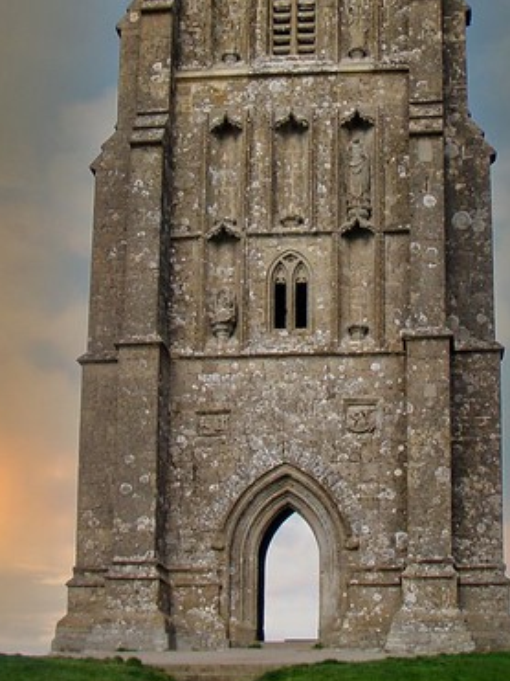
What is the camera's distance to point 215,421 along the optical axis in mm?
34762

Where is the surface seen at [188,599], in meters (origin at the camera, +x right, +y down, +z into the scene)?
(-1.44, 5.58, 33.78)

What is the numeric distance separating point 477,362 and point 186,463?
692 cm

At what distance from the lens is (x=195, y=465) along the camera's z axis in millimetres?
34571

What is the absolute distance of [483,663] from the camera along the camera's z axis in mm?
27968

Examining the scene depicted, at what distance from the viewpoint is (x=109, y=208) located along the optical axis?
36.9 meters

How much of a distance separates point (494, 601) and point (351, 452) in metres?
4.41

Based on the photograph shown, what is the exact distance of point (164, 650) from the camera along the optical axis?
106ft

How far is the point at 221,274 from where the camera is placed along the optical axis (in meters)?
35.9

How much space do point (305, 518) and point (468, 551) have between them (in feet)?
12.0

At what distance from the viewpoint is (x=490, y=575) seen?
33305mm

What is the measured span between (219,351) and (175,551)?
459cm

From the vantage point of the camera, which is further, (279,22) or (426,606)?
(279,22)

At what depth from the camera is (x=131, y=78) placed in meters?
37.4

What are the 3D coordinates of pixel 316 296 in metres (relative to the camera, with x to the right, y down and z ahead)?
(1.41, -1.01, 35.35)

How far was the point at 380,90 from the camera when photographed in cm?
3643

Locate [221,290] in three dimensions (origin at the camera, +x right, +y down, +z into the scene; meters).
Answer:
(-0.78, -1.14, 35.64)

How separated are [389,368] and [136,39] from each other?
10.4m

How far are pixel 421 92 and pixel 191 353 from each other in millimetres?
7998
